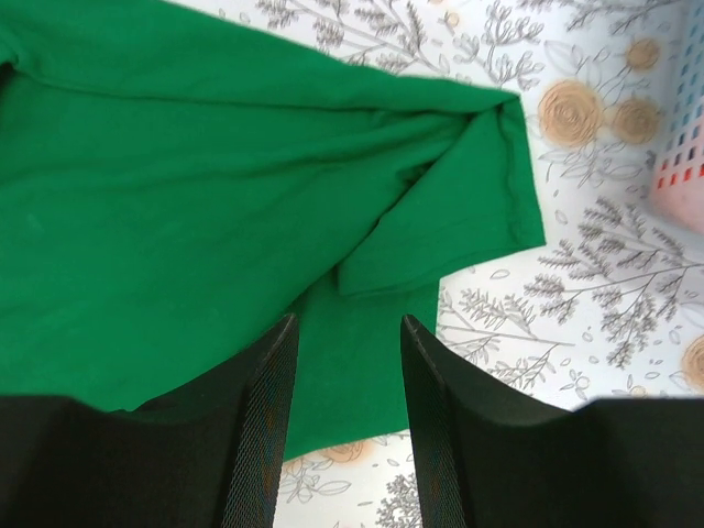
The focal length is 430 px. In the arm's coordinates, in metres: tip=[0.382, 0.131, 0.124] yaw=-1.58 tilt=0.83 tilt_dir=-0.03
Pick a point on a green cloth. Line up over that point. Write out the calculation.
Green cloth: pixel (209, 178)
Where the gripper would land: (346, 294)
Offset right in the picture ≈ -0.079 m
Offset up in the picture ≈ 0.066 m
Picture right, in the arm's axes = (cos(yaw), sin(yaw)) = (cos(-1.58), sin(-1.58)) = (-0.009, -1.000)
Picture up, in the arm's axes = (-sin(yaw), cos(yaw)) = (1.000, -0.009)
Move = offset right × picture right + offset up × picture up = -0.079 × (-0.009, -1.000) + 0.066 × (1.000, -0.009) = (0.067, 0.078) m
Goal = tip + move = (0.382, 0.131) + (0.067, 0.078) = (0.449, 0.209) m
Length of the move = √(0.067² + 0.078²) = 0.103 m
Lined up to begin with (within 0.02 m)? 0.103 ≥ 0.02, so no
